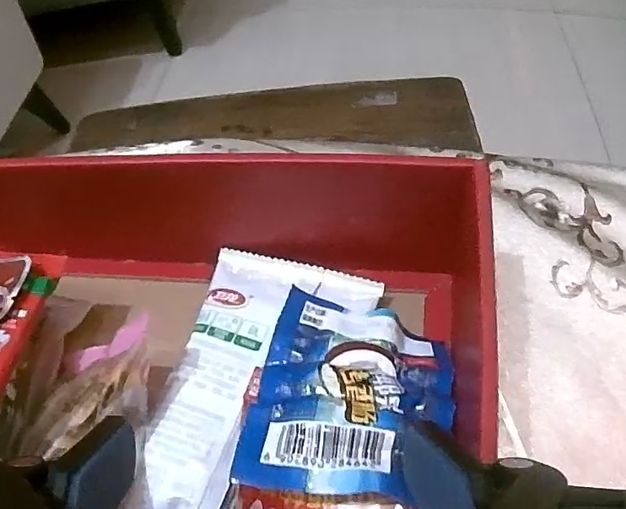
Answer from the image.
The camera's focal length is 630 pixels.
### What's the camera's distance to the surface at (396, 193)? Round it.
Looks like 24 cm.

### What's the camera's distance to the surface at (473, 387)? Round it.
Looks like 18 cm.

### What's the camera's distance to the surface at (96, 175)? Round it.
Looks like 25 cm.

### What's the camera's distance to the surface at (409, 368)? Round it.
Looks like 22 cm.

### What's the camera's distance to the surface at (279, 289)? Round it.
Looks like 25 cm.

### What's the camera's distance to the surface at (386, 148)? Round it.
Looks like 36 cm.

